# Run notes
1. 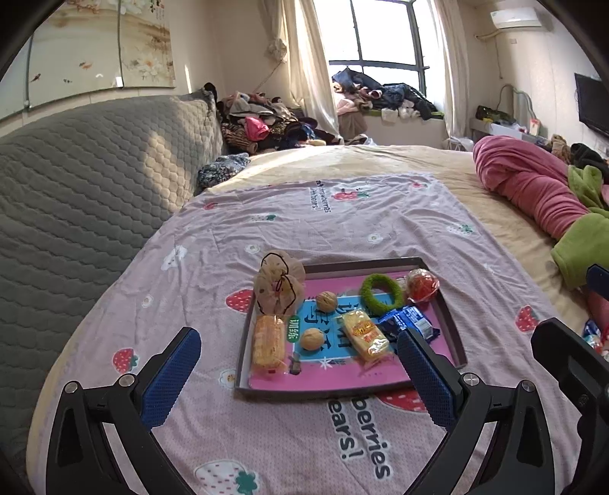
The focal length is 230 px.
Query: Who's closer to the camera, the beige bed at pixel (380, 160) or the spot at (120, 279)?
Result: spot at (120, 279)
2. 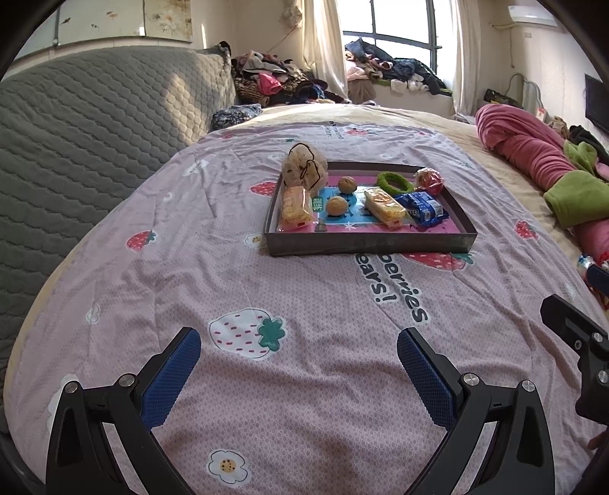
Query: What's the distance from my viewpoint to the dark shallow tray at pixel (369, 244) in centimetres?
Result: 28.8
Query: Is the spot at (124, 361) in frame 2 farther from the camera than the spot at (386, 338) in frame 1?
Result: No.
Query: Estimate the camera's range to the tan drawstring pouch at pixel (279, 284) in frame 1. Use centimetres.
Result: 37.3
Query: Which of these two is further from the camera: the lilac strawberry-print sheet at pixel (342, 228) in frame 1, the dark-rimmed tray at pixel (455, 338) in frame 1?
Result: lilac strawberry-print sheet
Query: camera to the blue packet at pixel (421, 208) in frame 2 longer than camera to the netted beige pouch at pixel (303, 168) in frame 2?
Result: No.
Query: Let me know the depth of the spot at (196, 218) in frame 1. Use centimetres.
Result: 69.5
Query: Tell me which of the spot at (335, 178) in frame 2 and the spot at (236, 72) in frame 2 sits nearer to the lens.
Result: spot at (335, 178) in frame 2
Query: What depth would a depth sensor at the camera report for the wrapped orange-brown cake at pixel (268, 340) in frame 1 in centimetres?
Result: 30.0
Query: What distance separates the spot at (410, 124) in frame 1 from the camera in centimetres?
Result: 218.8
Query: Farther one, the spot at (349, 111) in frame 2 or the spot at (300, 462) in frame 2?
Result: spot at (349, 111) in frame 2
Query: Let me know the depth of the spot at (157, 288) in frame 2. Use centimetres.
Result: 26.0
